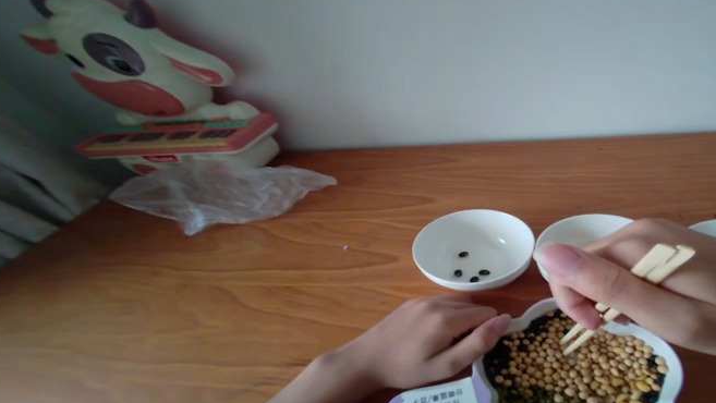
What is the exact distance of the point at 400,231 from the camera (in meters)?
0.431

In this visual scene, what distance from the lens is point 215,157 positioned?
2.042 feet

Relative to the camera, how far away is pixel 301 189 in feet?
1.782

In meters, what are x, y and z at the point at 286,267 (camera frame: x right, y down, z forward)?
(-0.079, 0.105, 0.448)

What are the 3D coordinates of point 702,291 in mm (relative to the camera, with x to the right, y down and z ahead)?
(123, 43, 88)

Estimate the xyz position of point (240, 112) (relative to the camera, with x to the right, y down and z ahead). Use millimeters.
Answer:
(-161, -173, 623)

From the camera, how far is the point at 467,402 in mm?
203

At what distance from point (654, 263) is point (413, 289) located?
27.6 cm

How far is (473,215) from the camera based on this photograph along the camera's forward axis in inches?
12.73

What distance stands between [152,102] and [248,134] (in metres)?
0.136

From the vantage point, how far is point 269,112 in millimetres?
630

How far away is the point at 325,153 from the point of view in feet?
2.224

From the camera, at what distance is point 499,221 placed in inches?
12.07

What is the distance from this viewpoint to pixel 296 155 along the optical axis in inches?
27.49
